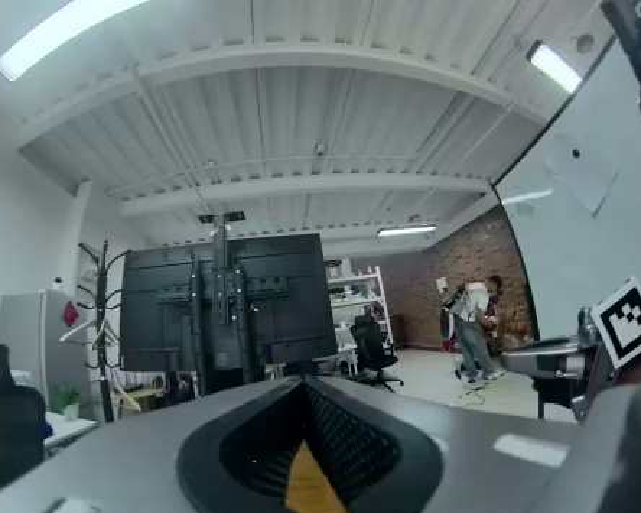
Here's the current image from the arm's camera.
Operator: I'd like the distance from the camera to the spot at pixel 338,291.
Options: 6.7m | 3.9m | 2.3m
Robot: 3.9m
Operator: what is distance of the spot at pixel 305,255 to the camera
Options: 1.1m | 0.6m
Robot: 1.1m
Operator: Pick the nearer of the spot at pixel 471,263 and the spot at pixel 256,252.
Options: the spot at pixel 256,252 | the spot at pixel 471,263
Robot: the spot at pixel 256,252
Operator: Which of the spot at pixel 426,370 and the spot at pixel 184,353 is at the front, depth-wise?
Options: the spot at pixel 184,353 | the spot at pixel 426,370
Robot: the spot at pixel 184,353
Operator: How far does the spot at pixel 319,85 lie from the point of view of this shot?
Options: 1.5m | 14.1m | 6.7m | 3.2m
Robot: 1.5m
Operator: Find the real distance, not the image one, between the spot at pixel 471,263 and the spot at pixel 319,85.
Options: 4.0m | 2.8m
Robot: 4.0m
